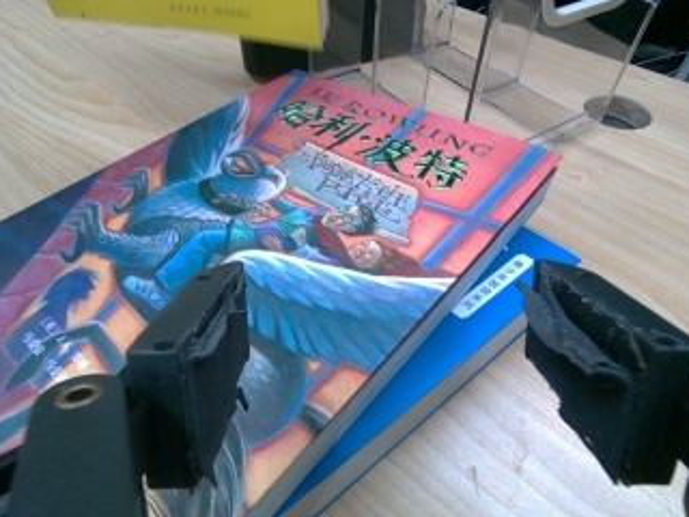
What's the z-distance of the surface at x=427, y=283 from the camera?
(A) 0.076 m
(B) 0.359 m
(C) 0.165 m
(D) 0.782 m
C
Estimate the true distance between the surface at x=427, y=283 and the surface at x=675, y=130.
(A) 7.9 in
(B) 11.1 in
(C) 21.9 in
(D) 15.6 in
B
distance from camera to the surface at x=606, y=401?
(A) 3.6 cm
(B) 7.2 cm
B
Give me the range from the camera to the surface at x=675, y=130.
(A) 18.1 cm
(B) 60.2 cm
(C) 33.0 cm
C
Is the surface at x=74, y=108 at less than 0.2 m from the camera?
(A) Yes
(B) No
B
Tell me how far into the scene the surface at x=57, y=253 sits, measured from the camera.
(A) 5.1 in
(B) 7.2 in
B
